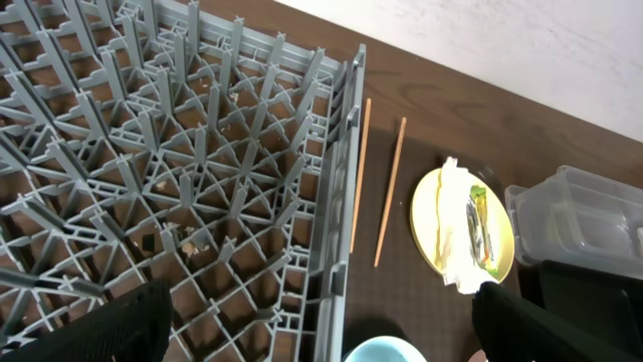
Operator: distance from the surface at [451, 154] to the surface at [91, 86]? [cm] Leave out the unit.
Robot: 52.2
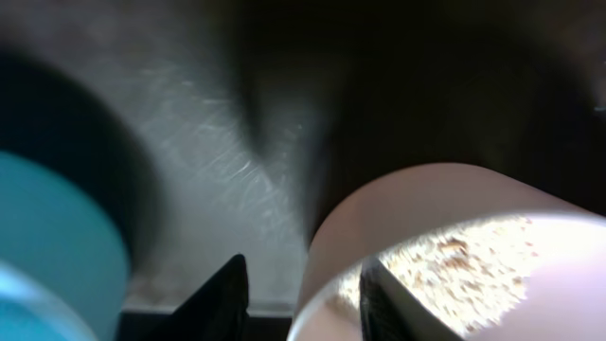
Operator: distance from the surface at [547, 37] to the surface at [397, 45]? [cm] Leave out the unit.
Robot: 4.8
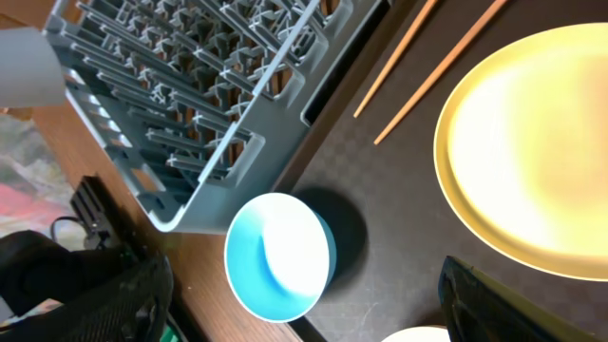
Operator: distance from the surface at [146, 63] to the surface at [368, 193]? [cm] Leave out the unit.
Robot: 34.3
